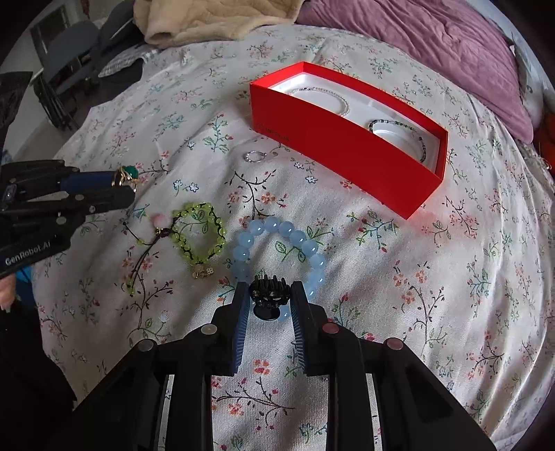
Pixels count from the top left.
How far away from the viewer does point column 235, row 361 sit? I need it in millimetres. 65 millimetres
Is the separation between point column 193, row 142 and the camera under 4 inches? No
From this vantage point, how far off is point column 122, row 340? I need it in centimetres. 11.6 centimetres
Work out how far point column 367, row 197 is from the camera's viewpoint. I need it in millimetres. 171 millimetres
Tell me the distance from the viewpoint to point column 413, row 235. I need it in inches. 5.9 inches
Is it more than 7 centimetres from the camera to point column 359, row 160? Yes
